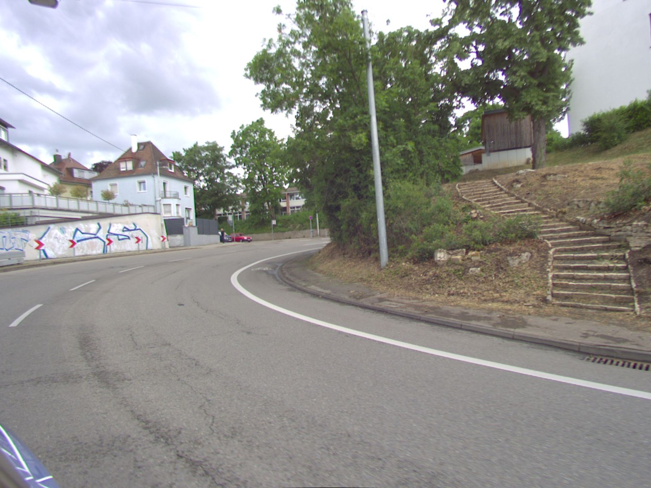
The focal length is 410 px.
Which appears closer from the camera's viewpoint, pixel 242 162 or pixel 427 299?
pixel 427 299

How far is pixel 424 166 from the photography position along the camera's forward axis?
19.4 metres

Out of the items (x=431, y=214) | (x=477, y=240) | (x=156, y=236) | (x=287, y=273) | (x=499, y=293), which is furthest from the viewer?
(x=156, y=236)

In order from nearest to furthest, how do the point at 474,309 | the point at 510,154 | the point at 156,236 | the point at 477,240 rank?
the point at 474,309
the point at 477,240
the point at 510,154
the point at 156,236

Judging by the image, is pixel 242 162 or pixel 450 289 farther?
pixel 242 162

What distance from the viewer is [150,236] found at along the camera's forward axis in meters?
39.3

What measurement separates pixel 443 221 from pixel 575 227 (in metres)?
3.93

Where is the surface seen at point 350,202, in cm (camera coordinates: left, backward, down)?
(-117, -1927, -191)

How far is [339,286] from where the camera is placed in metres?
13.5

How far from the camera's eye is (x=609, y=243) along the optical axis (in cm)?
1048

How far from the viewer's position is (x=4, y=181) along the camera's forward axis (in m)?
31.0

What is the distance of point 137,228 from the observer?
1487 inches

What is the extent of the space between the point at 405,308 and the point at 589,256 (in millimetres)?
4733

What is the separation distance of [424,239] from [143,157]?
1881 inches

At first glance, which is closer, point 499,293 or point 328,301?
point 499,293

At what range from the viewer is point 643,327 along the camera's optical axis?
690cm

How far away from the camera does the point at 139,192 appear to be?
49.4 m

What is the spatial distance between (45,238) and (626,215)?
3227 centimetres

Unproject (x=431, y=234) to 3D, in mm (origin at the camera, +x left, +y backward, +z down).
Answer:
(-3135, -11980, -264)

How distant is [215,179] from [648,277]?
69.7 metres

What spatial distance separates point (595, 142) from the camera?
23677 millimetres

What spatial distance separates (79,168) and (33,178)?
84.7 feet

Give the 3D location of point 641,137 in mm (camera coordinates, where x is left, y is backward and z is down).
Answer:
(-16416, -20754, -5373)
